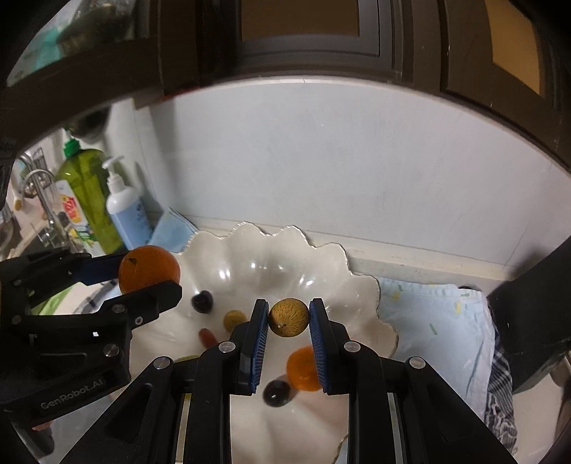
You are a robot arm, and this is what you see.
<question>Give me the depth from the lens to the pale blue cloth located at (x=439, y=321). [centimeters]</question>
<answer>Estimated at 21.8 cm.</answer>
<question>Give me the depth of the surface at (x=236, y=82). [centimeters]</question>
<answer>Estimated at 18.7 cm.</answer>
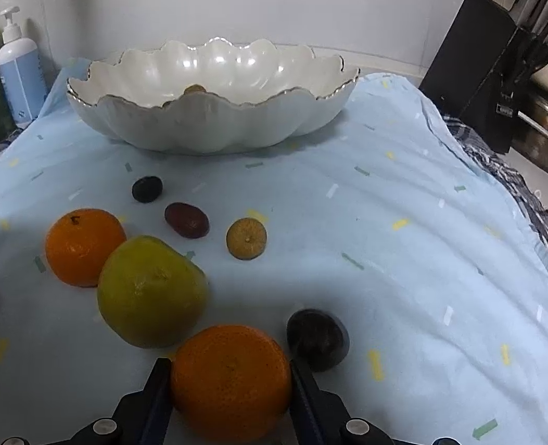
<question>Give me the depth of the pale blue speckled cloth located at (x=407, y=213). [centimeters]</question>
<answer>Estimated at 22.4 cm.</answer>
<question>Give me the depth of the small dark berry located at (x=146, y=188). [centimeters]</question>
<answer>Estimated at 20.8 cm.</answer>
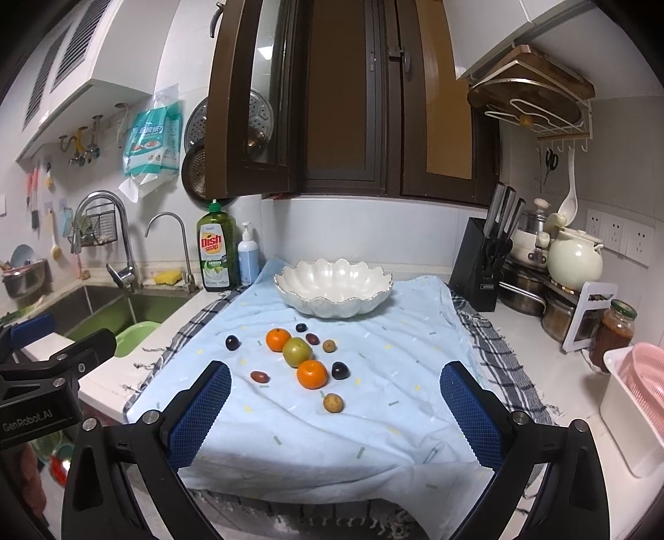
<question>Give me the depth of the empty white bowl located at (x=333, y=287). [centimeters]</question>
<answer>Estimated at 70.1 cm.</answer>
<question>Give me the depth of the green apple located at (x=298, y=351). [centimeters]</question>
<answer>Estimated at 38.6 cm.</answer>
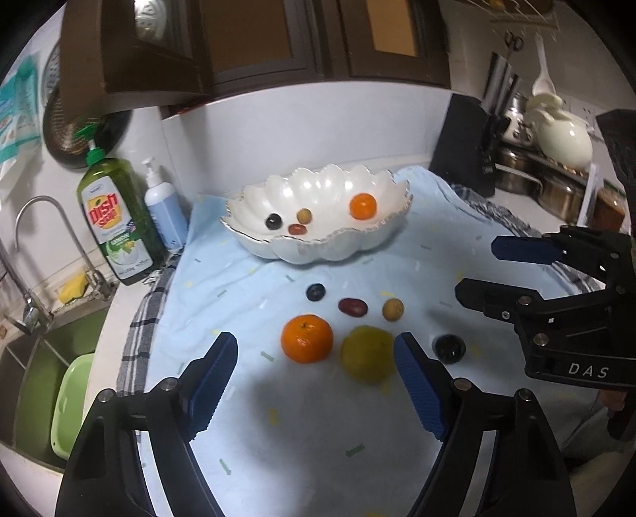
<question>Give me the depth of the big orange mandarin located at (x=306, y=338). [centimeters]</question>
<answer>Estimated at 19.6 cm.</answer>
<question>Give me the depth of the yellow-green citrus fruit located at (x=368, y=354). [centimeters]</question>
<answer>Estimated at 16.9 cm.</answer>
